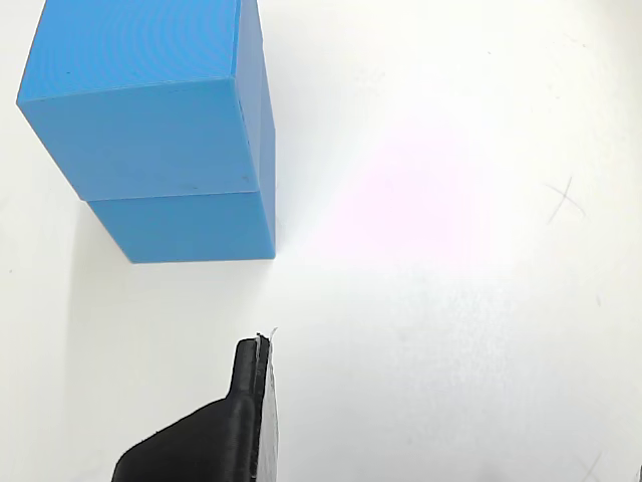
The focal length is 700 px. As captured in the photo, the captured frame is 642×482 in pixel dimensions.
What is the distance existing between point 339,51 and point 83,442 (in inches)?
6.65

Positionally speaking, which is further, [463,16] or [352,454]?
[463,16]

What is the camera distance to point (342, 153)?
0.237 metres

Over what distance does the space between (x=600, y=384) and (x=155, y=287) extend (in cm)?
14.8

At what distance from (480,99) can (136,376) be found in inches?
6.10

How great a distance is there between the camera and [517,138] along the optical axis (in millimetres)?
240

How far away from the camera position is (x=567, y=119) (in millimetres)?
244

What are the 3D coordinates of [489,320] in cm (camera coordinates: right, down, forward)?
(4.7, 2.4, 21.4)

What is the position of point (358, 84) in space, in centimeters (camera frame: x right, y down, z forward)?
(0.7, -5.8, 24.9)

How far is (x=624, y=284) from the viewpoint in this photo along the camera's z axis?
0.219 meters

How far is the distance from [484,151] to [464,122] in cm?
1.3

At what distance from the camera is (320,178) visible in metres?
0.233

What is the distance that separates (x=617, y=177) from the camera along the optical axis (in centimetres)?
23.5

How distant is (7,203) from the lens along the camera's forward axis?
0.754ft

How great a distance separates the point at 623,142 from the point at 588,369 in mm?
90

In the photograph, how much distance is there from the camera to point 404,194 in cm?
23.1

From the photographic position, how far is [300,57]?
0.254 m

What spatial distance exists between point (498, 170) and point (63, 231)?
0.504 ft

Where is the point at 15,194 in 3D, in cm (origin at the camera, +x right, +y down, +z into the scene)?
(-12.1, -1.9, 23.1)
